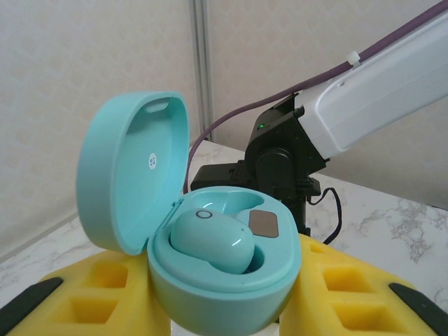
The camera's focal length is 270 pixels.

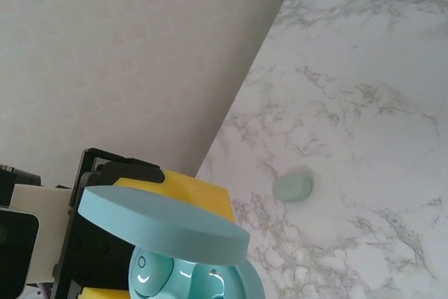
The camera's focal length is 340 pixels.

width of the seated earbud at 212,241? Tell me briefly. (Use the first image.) Maybe 1.3 centimeters.
